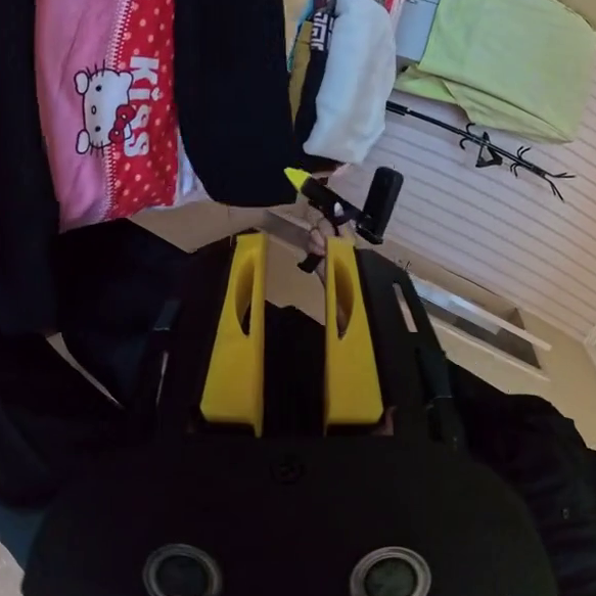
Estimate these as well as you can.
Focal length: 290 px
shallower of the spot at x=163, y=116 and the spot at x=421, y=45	The spot at x=163, y=116
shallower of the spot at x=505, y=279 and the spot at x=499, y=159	The spot at x=499, y=159
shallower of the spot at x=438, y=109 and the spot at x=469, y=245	The spot at x=438, y=109
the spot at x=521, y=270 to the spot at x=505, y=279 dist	0.13 metres
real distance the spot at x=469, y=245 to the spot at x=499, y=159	0.57 metres
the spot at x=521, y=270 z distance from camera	1.52 metres
